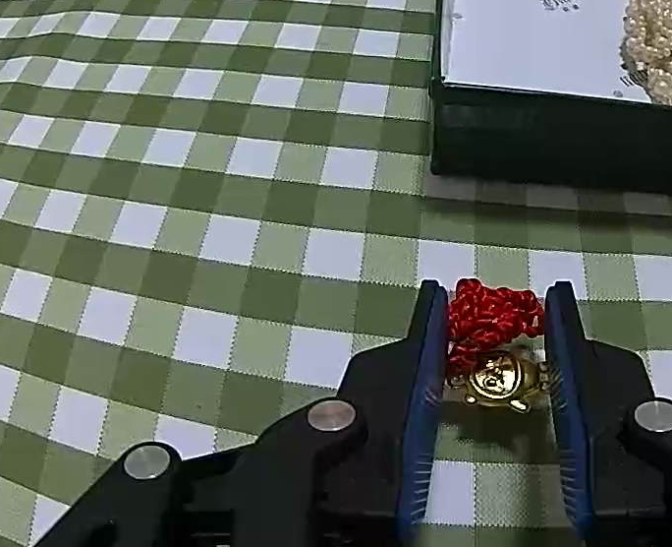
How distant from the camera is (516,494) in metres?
0.122

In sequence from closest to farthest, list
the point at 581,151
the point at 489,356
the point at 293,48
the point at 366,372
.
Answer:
the point at 366,372
the point at 489,356
the point at 581,151
the point at 293,48

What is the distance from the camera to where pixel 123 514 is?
0.067m

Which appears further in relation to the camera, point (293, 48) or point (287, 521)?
point (293, 48)

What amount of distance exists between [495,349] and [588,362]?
33 mm

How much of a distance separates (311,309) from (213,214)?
0.041 metres

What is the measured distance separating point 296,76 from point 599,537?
16.8cm

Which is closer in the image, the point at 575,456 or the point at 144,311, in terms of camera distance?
the point at 575,456

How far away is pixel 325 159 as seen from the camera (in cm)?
17.4

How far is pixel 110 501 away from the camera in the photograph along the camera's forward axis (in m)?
0.069

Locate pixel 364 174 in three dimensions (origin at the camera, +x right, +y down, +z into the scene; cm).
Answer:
(0.8, -2.8, 17.0)

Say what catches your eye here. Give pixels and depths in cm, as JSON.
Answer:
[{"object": "checked tablecloth", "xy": [105, 108], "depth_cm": 19.3}, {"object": "gold pendant", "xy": [495, 346], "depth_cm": 11.9}]

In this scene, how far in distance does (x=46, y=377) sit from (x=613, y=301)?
0.147 m

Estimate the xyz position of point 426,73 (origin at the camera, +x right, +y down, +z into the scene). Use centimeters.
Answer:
(2.9, -6.6, 19.1)

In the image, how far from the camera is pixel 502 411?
0.433 ft

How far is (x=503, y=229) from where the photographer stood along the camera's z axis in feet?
0.514

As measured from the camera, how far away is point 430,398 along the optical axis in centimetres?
9.2

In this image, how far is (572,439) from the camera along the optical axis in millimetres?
75
